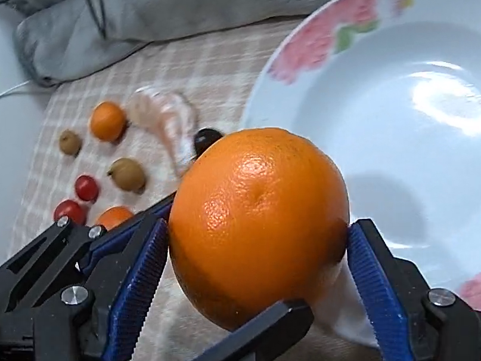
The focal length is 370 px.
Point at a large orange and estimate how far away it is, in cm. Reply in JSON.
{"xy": [258, 218], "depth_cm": 10.2}
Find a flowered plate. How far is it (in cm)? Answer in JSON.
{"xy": [453, 105], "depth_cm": 16.3}
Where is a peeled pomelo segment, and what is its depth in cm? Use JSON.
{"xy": [155, 110], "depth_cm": 27.4}
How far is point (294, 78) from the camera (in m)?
0.20
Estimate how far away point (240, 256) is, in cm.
10.0
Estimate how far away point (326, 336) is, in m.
0.16
